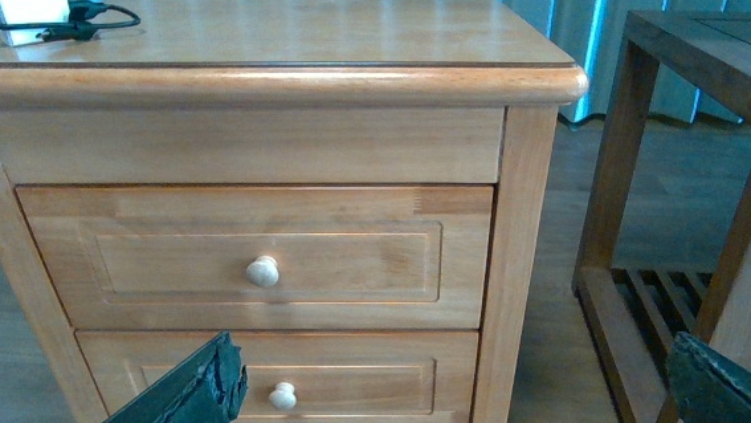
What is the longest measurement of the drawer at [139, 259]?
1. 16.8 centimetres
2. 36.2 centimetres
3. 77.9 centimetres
2
